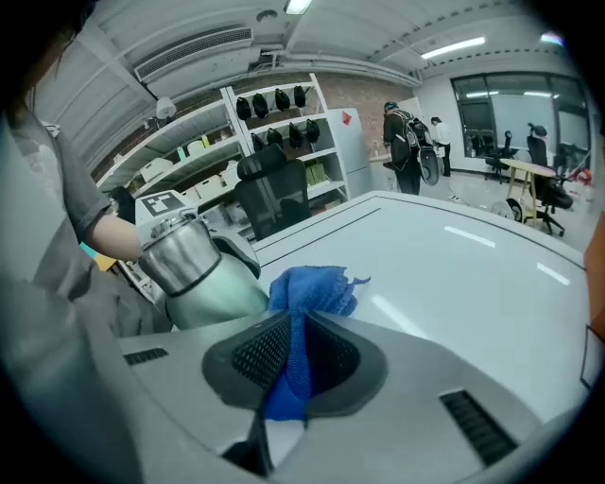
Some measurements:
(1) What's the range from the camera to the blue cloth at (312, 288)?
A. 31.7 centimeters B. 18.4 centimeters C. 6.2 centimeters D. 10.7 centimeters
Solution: D
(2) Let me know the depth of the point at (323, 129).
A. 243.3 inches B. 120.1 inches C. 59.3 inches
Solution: C
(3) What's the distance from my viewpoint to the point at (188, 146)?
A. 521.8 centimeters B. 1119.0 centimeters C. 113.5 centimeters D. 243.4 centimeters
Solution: C
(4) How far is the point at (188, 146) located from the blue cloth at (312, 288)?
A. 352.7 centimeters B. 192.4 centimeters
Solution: B
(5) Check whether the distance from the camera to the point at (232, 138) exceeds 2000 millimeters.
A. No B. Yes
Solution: A
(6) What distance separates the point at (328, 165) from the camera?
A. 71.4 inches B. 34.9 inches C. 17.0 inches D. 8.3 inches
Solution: A
